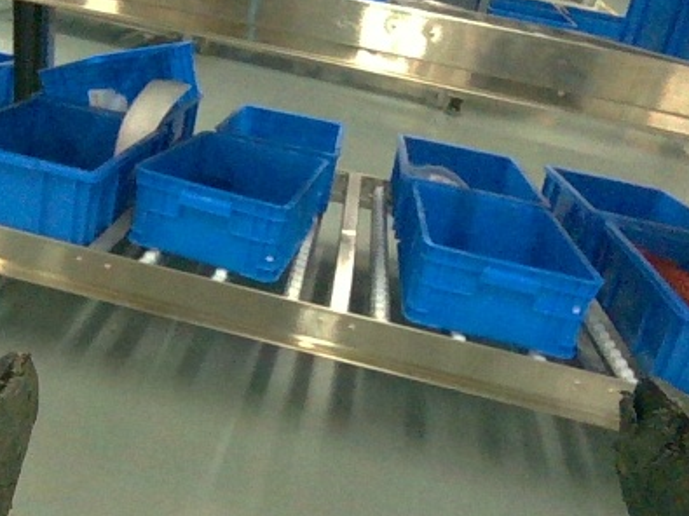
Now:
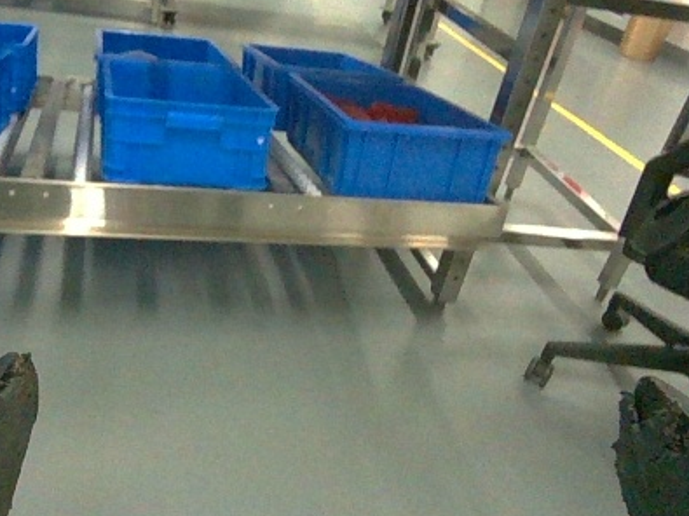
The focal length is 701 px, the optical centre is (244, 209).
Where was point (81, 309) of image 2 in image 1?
[349, 423]
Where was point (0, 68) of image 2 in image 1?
[316, 181]
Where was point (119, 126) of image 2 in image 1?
[430, 270]
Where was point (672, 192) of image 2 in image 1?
out of view
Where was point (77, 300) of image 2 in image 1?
[347, 413]
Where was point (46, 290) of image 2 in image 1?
[319, 397]
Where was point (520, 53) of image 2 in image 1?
out of view
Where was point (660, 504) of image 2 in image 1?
on the gripper
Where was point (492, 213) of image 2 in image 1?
out of view
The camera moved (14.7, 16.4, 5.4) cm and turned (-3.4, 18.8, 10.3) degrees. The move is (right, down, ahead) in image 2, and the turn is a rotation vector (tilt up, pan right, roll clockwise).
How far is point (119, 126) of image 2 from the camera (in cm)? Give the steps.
Match in image 1: (430, 270)
Lens distortion: small
Without the rotation = (430, 270) rotated by (3.4, -18.8, -10.3) degrees = (201, 214)
Disparity in y = 214 − 126 = 88 px
Pixels from centre = 214 − 209 = 5 px
Depth = (focal length × move down − pixels from centre × move ahead) / disparity = (701 × 16.4 − 5 × 5.4) / 88 = (11496.4 − 27) / 88 = 11469.4 / 88 = 130.3 cm
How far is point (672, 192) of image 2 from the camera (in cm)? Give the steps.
Match in image 1: out of view, so can't triangulate
Estimated depth ≈ 140.3 cm
